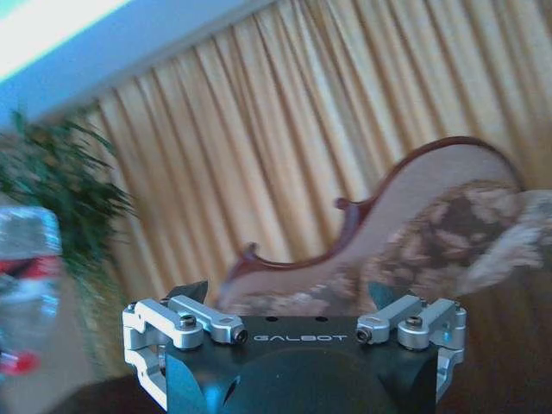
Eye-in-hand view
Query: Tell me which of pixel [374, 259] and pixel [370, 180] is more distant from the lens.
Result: pixel [370, 180]
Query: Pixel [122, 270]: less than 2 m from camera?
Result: No.
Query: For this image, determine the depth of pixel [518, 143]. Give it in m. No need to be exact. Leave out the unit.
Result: 2.0
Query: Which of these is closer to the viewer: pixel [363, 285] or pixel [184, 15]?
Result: pixel [363, 285]
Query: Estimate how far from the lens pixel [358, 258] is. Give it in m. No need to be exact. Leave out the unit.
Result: 1.7
